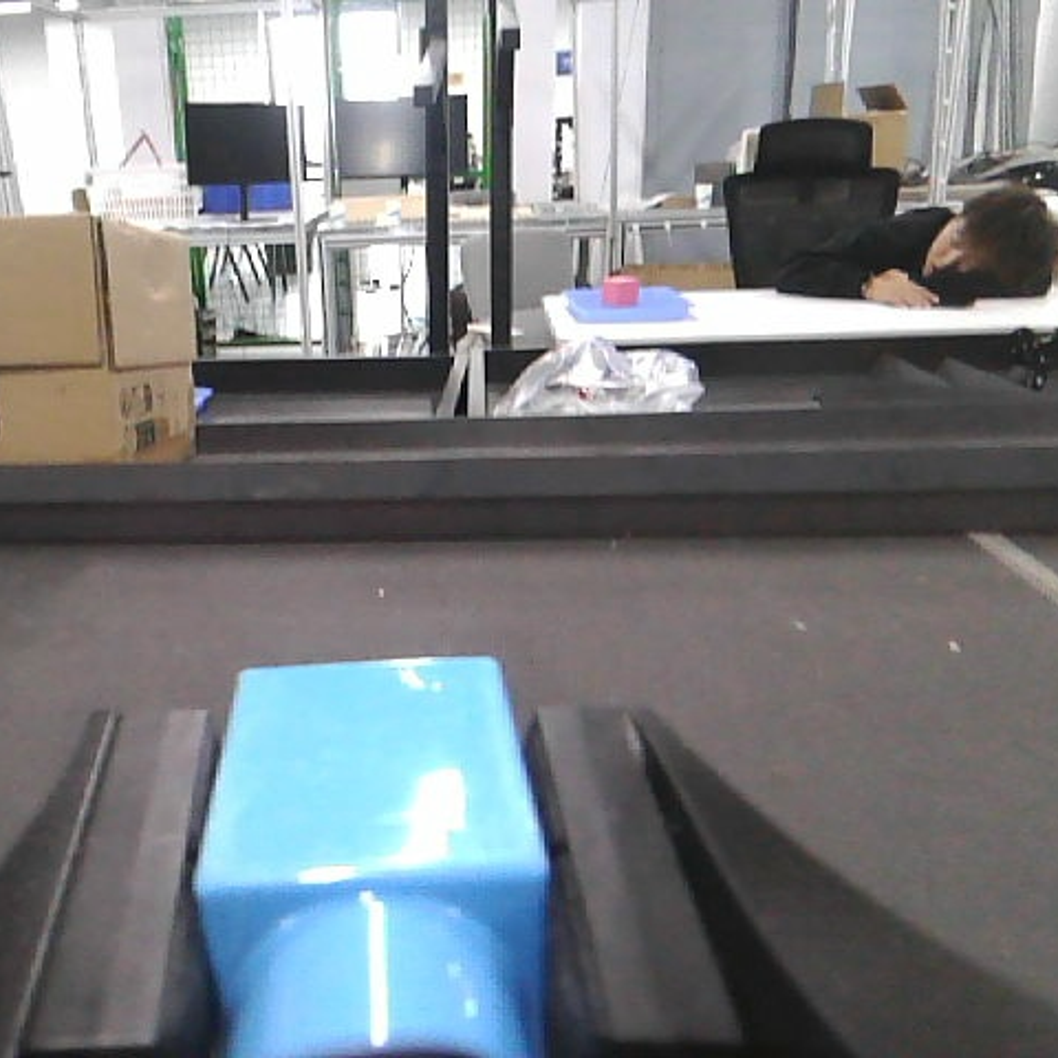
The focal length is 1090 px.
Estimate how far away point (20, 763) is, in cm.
67.4
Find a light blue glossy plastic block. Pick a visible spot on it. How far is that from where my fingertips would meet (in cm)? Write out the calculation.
Where the fingertips would meet: at (368, 770), depth ≈ 12.0 cm
Light blue glossy plastic block: at (373, 869), depth ≈ 8.5 cm
Ahead = object depth - fingertip depth = 8.5 - 12.0 = -3.5 cm
Right of the fingertips ≈ 0.0 cm
Down from the fingertips ≈ -0.1 cm
Distance = sqrt(ahead^2 + right^2 + down^2) = sqrt((-3.5)^2 + 0.0^2 + (-0.1)^2) = 3.5 cm
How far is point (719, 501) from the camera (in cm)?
99.2
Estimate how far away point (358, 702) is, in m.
0.107
